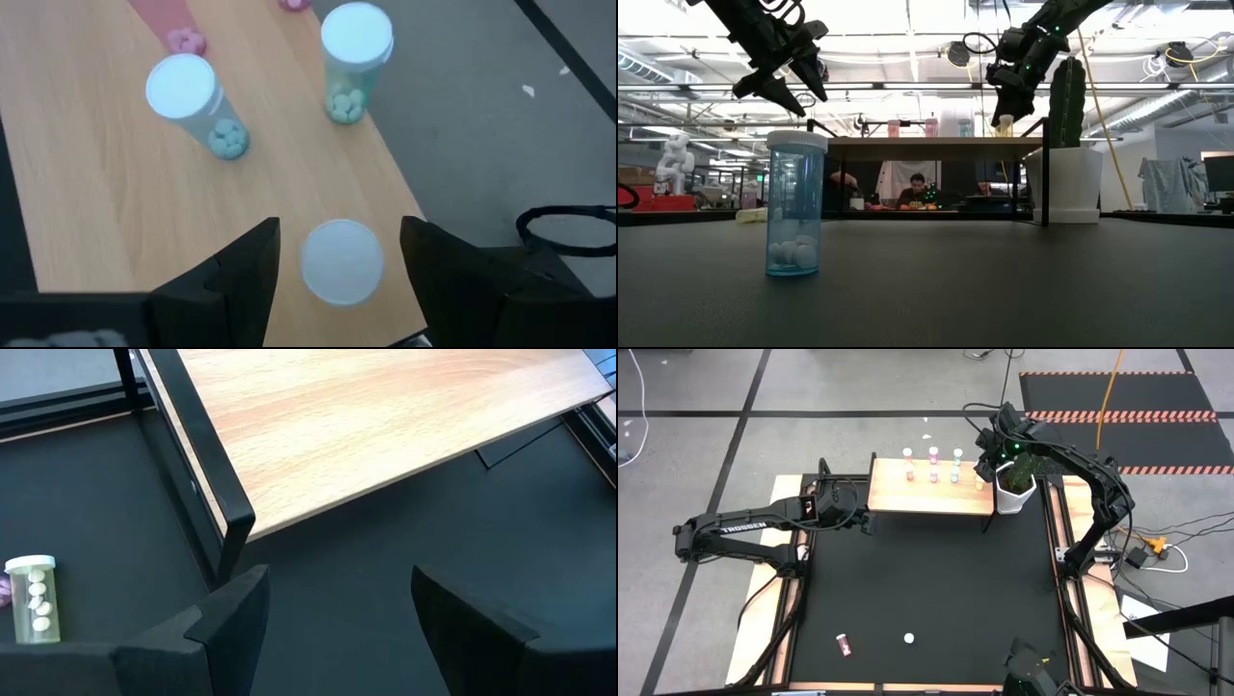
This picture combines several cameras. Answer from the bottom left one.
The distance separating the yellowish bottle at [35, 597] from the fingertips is 23.3 cm.
